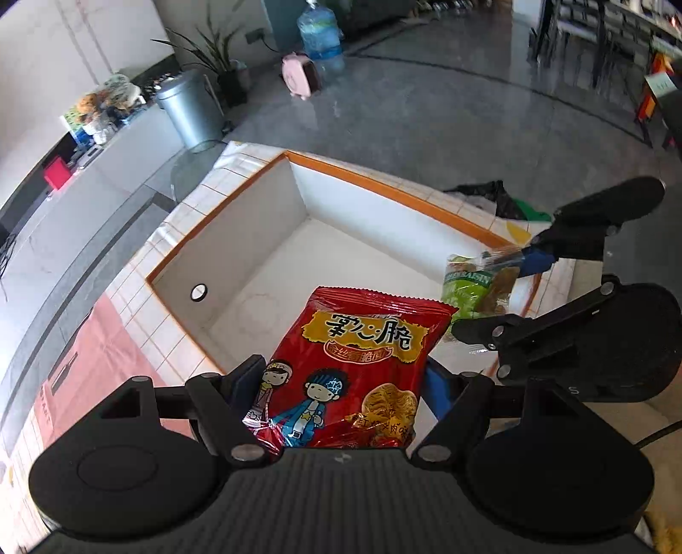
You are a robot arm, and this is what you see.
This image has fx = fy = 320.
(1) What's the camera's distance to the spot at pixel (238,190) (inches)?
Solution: It's 12.3 inches away.
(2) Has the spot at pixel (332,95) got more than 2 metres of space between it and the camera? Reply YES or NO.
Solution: NO
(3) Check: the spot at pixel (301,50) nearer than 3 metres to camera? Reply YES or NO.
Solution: YES
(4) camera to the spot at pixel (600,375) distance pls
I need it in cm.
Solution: It's roughly 8.2 centimetres from the lens.
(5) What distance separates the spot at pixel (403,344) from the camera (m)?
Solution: It's roughly 0.132 metres from the lens.
